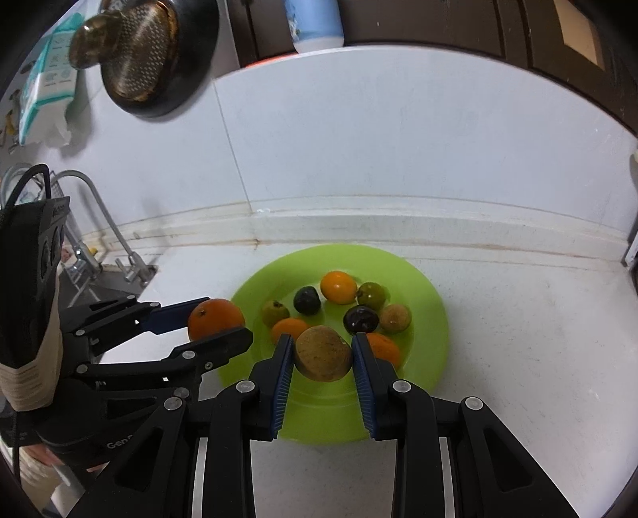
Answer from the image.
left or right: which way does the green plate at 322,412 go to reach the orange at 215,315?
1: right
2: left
2: left
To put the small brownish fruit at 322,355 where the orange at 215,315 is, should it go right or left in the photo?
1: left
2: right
1: left
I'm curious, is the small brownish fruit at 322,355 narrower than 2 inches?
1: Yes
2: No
1: Yes
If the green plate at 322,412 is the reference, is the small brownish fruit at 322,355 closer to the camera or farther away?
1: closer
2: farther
1: closer
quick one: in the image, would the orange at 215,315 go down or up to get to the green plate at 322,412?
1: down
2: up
1: down
